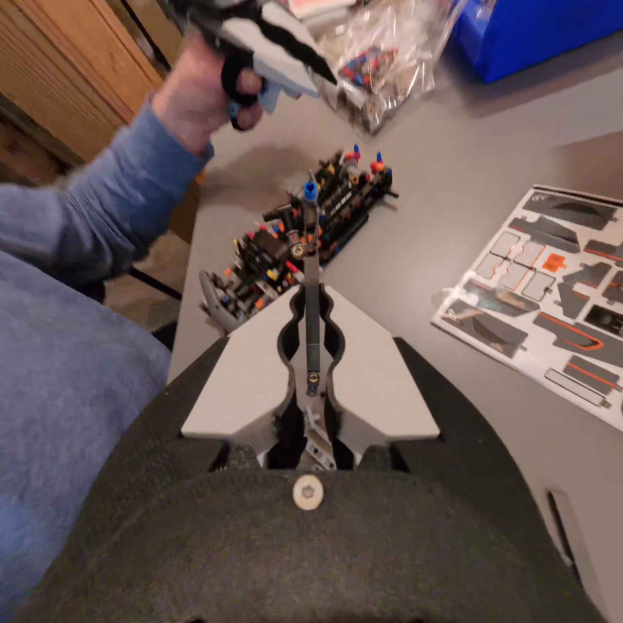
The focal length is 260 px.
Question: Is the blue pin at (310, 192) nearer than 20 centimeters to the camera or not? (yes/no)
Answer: Yes

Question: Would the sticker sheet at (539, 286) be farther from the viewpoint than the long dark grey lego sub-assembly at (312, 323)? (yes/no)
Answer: Yes

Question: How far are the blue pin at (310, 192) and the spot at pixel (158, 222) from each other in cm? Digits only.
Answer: 36.0

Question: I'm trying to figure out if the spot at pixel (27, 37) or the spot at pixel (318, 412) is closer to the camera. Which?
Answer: spot at pixel (318, 412)

